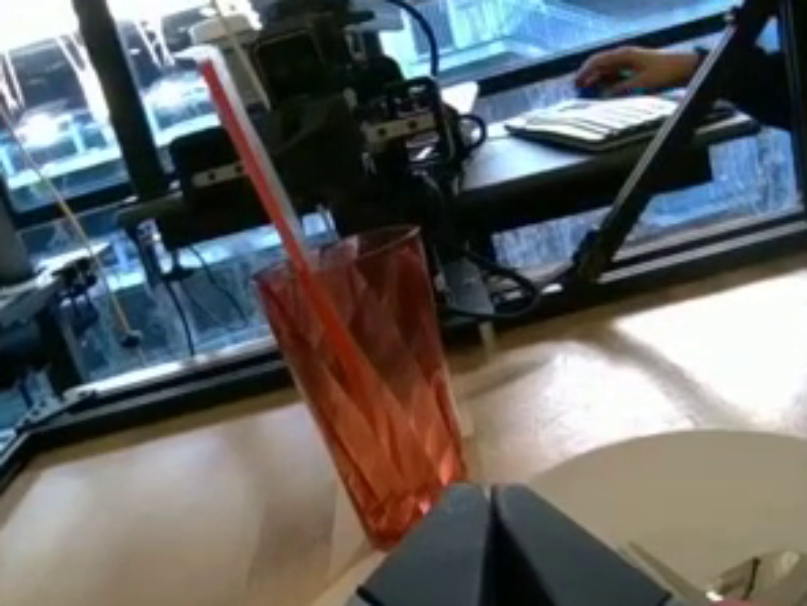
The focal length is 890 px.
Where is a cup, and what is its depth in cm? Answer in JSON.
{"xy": [380, 402], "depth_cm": 44.3}
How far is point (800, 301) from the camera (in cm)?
65.3
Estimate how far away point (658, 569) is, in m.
0.383
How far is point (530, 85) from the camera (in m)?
3.151
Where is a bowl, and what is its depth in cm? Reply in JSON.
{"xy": [718, 498], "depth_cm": 39.4}
